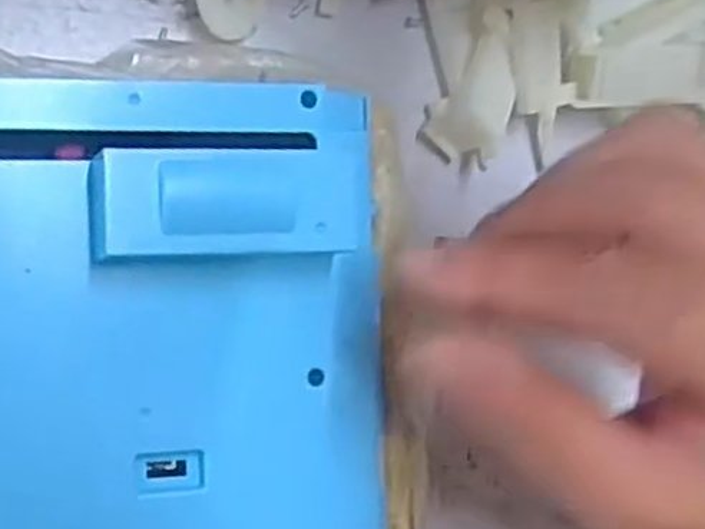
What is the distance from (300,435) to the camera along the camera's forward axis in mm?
236

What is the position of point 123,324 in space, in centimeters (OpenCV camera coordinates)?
(-5.4, 1.4, 21.7)

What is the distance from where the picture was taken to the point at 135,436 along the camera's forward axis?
0.22 meters

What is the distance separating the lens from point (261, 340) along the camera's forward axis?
9.14 inches

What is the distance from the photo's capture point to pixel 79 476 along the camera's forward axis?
0.21m

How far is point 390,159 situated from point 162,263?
8.0 centimetres

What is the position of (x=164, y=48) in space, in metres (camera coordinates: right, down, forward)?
(-0.053, -0.059, 0.257)

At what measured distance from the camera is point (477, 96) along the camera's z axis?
314 millimetres

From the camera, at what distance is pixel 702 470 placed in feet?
0.71

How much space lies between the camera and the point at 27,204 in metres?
0.21

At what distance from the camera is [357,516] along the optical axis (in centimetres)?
24.2

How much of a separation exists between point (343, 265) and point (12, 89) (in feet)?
0.30

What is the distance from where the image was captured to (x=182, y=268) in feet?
0.73

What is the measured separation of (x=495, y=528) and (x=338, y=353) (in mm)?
114

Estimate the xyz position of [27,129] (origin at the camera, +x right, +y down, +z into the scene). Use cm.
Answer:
(-7.6, -3.2, 21.2)
